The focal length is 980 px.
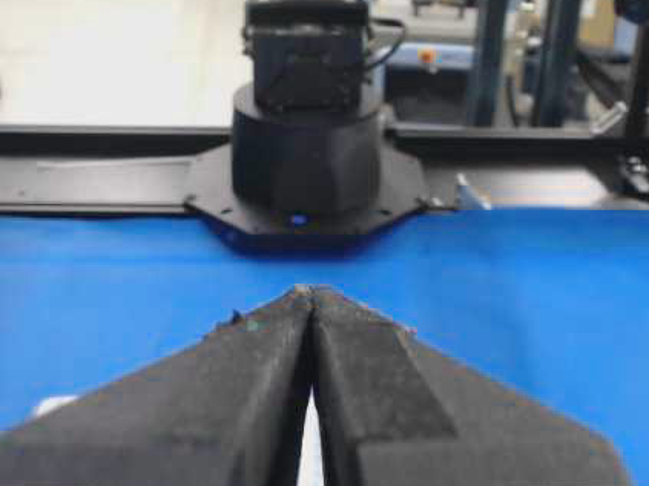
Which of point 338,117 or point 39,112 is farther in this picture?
point 39,112

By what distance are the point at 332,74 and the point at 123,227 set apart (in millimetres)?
211

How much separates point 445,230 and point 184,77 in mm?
2801

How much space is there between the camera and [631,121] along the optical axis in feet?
3.04

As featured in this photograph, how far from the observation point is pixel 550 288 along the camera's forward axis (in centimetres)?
71.6

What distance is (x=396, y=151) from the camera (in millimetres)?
904

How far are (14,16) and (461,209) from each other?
3665 mm

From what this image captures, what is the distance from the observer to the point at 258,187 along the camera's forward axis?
2.568 feet

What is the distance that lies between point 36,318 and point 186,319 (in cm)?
10.5

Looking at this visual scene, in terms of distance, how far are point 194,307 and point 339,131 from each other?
0.580ft

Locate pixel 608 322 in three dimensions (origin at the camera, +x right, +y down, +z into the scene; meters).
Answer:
(0.196, 0.055, 0.677)

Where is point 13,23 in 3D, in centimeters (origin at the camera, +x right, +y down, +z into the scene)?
(-127.3, -89.7, 398.9)

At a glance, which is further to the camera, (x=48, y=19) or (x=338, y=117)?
(x=48, y=19)

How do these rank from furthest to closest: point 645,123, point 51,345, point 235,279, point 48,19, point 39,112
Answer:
point 48,19, point 39,112, point 645,123, point 235,279, point 51,345

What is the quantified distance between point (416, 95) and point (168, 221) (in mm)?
1393

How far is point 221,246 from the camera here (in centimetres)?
76.7

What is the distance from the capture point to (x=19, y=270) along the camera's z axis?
28.76 inches

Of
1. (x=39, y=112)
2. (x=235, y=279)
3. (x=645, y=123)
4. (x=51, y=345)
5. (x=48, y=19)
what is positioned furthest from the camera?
(x=48, y=19)

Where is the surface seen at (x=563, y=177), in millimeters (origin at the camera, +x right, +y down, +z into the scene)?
(219, -60, 902)

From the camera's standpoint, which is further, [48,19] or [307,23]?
[48,19]

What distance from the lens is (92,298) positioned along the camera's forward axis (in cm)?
69.7

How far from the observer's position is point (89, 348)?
0.13 metres

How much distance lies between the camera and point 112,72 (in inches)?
137.65
